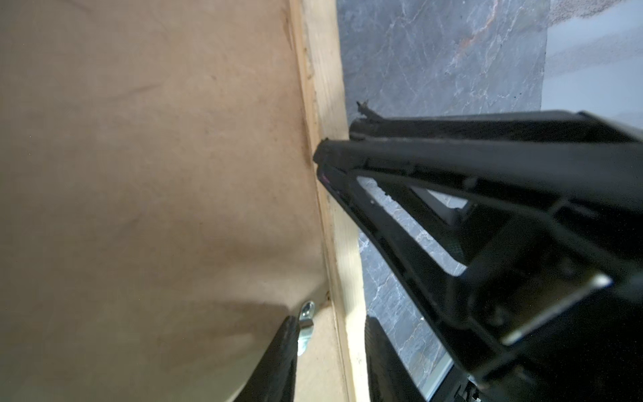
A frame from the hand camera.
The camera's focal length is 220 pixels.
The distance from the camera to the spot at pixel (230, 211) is 7.7cm.
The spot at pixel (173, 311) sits 7.2cm from the camera.
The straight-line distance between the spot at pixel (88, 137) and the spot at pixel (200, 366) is 7.5cm.
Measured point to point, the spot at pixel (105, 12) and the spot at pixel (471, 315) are 11.9cm apart.
